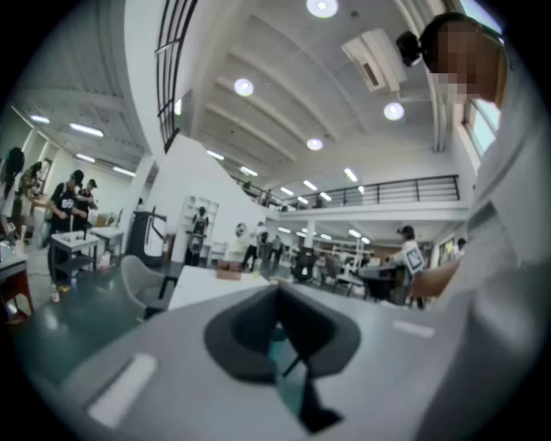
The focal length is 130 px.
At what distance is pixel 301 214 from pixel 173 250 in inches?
199.97

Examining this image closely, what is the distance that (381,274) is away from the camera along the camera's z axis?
25.9cm

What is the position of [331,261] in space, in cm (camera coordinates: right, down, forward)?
(164.2, 123.6, 367.9)

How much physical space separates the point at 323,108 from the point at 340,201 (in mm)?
3953

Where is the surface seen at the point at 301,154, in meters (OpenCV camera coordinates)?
(1.457, -3.929, 7.087)

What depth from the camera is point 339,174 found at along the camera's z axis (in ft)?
21.62

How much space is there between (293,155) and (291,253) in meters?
6.46

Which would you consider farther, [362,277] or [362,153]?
[362,153]

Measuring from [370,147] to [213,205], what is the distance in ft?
20.06

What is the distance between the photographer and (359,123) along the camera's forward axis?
4.00 metres

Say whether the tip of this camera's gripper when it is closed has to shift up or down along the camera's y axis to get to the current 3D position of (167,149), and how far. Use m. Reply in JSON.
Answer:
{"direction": "up", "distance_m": 2.247}

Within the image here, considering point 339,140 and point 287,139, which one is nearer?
point 339,140

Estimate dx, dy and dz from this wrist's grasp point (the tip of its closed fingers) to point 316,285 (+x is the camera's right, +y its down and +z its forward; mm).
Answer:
(1194, 1927, 3520)

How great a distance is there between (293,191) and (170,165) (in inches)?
322.56

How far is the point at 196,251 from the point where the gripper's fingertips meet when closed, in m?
3.35

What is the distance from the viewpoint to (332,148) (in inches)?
213.96

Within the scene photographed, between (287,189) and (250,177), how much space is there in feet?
9.74

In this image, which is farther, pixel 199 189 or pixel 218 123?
pixel 218 123

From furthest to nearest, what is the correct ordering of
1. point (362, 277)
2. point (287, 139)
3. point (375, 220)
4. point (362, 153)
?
point (287, 139) → point (362, 153) → point (375, 220) → point (362, 277)

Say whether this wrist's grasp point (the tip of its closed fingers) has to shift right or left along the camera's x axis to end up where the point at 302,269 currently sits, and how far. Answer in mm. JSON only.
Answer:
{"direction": "right", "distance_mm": 607}

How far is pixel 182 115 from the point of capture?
3.81 metres

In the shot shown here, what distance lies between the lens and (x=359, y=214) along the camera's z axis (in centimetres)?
385.7

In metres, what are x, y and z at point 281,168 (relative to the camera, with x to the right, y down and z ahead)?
(0.330, -3.570, 8.398)

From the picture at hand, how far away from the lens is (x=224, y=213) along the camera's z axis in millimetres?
4029

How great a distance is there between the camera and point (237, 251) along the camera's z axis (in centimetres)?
413.7

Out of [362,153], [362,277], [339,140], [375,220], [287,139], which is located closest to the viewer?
[362,277]

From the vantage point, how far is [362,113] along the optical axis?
340.6 centimetres
